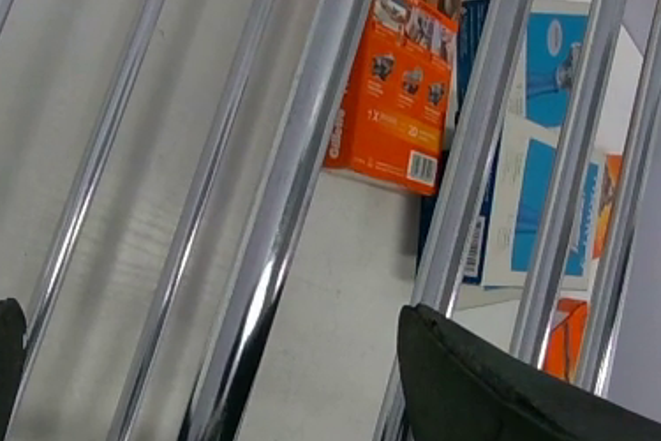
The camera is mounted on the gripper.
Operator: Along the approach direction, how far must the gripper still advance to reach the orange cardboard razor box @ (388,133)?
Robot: Around 22.9cm.
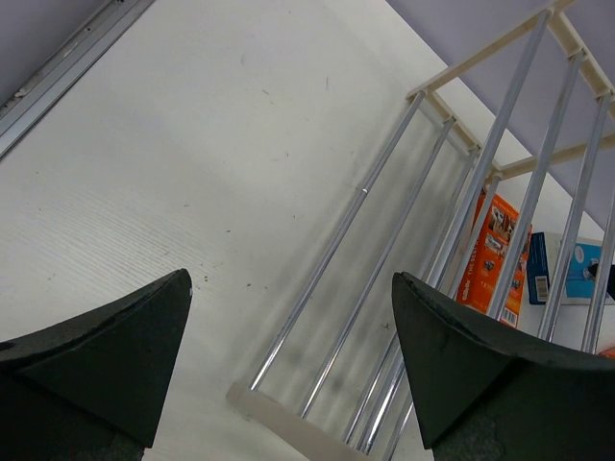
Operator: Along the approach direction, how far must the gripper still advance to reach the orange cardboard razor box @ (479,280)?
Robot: Around 19.2cm.
